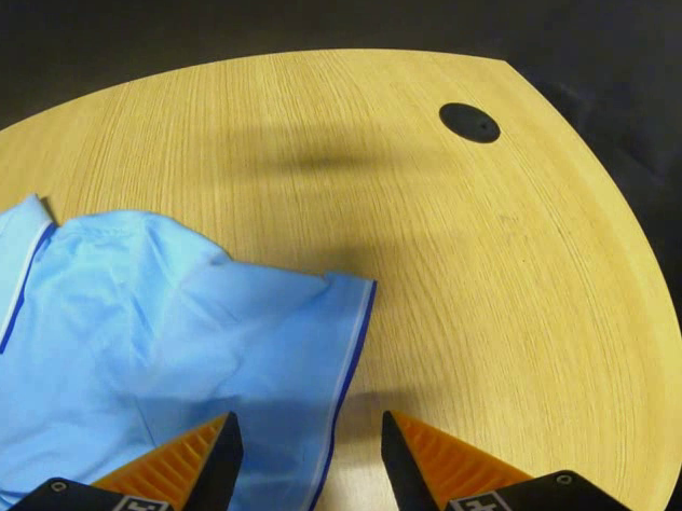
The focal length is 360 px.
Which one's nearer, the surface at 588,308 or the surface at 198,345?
The surface at 198,345
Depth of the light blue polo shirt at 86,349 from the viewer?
~5.3 in
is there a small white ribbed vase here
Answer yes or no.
No
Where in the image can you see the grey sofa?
I don't see a grey sofa.
